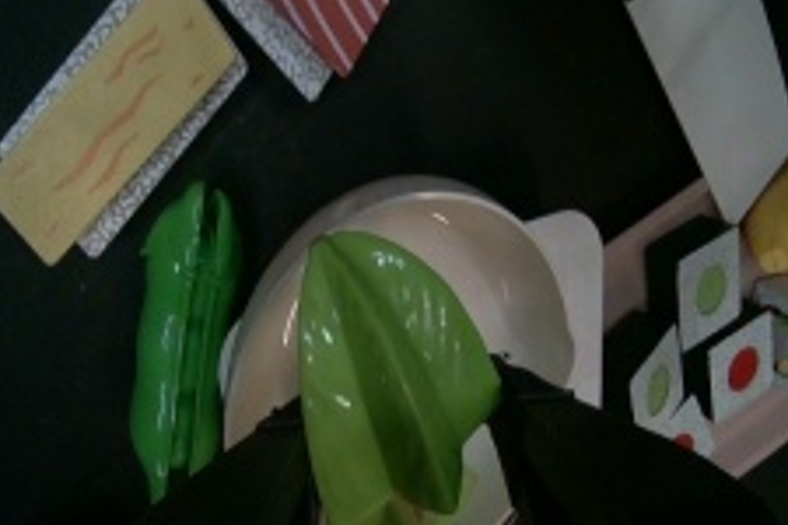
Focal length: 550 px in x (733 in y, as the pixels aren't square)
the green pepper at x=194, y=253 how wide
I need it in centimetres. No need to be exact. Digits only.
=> 3
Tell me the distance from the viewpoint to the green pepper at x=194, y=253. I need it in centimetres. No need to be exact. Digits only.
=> 18
